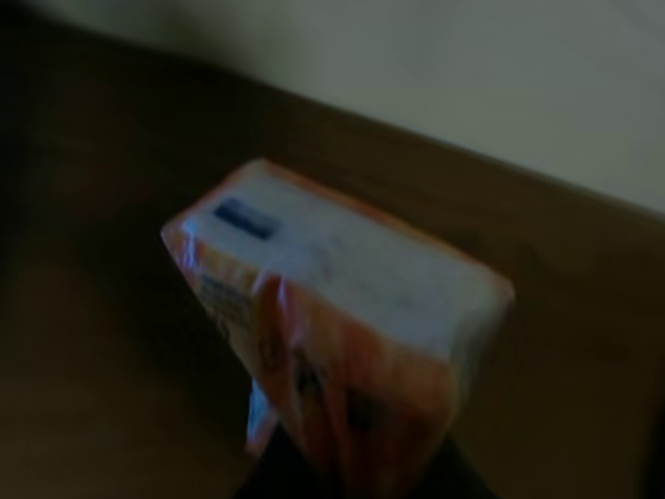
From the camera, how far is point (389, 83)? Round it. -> 26 cm
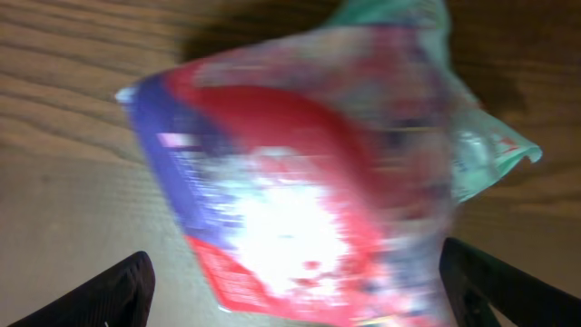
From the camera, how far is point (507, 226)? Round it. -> 20 cm
